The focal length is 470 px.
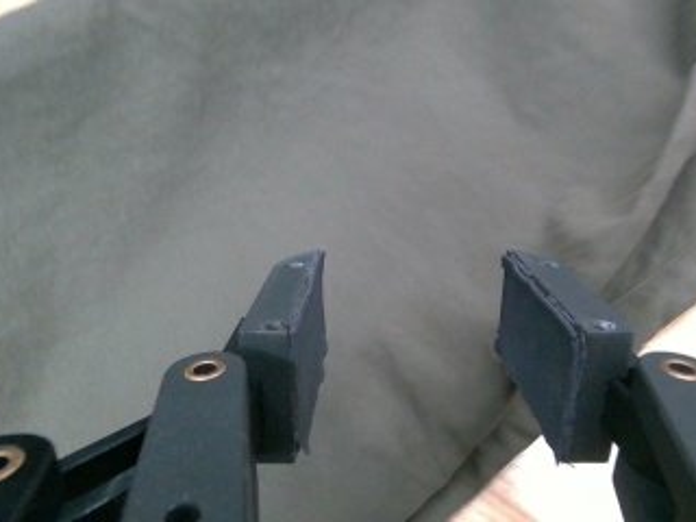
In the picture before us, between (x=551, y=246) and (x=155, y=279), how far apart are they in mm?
140

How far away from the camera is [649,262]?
0.467 feet

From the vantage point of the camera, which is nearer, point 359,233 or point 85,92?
point 359,233

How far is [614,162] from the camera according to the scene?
16.2 centimetres

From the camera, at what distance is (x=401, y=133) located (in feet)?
0.605

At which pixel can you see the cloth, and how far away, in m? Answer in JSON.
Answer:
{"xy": [185, 140], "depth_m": 0.204}

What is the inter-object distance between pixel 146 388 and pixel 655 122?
19.9 centimetres

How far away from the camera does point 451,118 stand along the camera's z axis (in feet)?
0.603

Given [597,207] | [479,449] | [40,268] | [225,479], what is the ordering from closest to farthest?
[225,479] < [479,449] < [597,207] < [40,268]

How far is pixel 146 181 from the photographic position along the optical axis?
198 mm

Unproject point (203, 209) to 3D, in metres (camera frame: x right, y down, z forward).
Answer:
(-0.056, -0.020, 0.187)

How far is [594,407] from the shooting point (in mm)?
71

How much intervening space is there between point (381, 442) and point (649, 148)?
137mm

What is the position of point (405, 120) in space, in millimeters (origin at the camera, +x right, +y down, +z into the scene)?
(23, -56, 187)

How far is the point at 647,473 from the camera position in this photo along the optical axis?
6.2 cm

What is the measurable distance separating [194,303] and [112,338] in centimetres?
3.1

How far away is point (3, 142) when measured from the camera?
212mm

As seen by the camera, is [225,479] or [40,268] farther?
[40,268]
